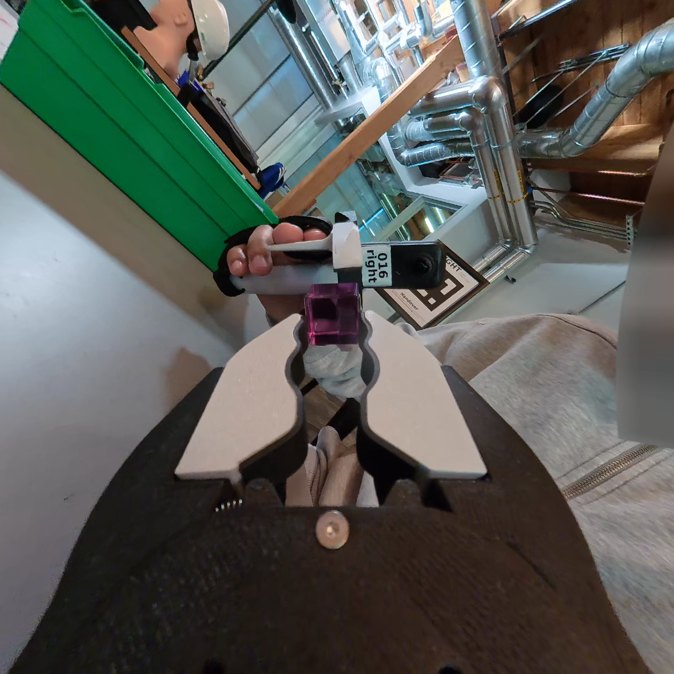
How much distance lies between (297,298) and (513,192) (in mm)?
3053

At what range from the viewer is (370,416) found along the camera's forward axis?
0.251ft

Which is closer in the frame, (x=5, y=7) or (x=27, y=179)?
(x=27, y=179)

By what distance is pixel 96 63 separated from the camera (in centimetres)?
25.6

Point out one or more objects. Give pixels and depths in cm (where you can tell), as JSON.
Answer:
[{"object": "grey table", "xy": [73, 328], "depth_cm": 15.2}, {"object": "green bin", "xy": [127, 127], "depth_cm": 28.2}, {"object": "clear purple cube", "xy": [331, 315]}, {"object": "black-and-white marker board", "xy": [437, 295]}]

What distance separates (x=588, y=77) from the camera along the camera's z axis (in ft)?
7.755

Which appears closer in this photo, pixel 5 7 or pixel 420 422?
pixel 420 422

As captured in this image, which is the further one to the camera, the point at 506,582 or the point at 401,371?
the point at 401,371

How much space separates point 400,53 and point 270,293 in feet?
15.332

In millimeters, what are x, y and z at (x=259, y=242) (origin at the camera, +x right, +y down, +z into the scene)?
(-60, -73, 217)

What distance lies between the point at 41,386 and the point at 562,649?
179mm

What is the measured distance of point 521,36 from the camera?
2415mm

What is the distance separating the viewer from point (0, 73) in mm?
253

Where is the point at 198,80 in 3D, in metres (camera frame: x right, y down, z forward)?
(-0.966, -1.784, 1.967)

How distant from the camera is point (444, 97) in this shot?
7.950ft

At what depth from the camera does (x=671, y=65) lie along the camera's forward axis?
1.361 m

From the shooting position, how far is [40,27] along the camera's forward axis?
241 millimetres

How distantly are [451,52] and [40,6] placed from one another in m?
3.331
